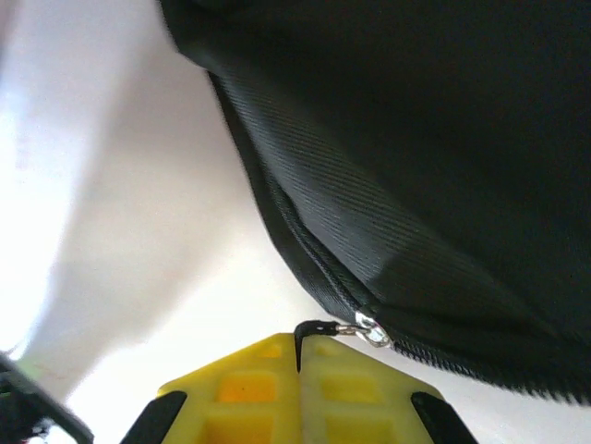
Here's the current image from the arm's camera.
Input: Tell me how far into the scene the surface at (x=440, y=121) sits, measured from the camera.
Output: 16.3 centimeters
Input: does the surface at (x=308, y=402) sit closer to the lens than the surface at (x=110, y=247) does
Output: Yes
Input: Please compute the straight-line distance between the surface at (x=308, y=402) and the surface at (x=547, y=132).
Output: 14.7 centimeters
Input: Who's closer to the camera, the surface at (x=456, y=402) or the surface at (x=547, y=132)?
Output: The surface at (x=547, y=132)
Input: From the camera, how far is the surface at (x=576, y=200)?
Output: 14.1 centimeters
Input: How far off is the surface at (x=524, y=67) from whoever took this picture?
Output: 15.0 centimeters
